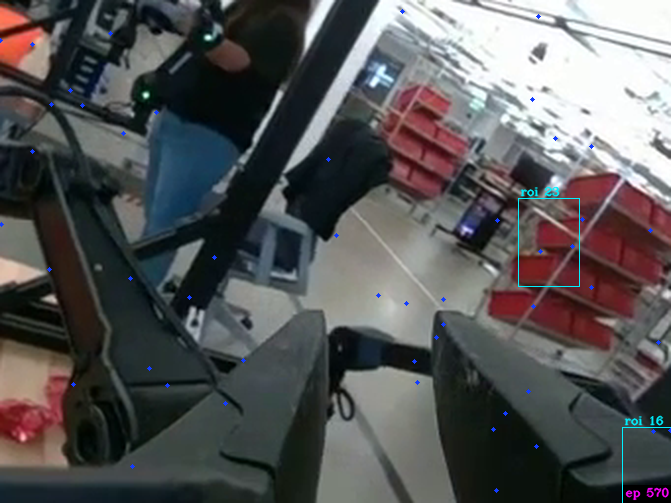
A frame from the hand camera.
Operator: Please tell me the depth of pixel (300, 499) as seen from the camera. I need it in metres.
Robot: 0.08 m
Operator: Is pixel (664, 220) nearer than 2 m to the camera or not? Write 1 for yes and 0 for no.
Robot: 0
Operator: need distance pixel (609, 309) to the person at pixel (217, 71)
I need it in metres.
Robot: 3.71 m
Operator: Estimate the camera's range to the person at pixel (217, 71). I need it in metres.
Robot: 1.90 m
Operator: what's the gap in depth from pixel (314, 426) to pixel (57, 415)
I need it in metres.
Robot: 0.59 m
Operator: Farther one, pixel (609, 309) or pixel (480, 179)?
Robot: pixel (480, 179)
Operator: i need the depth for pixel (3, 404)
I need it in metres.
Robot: 0.62 m
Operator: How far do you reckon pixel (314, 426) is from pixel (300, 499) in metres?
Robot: 0.01 m
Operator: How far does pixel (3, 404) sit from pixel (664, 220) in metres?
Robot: 4.62 m
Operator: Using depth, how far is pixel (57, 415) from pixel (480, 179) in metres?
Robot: 5.10 m
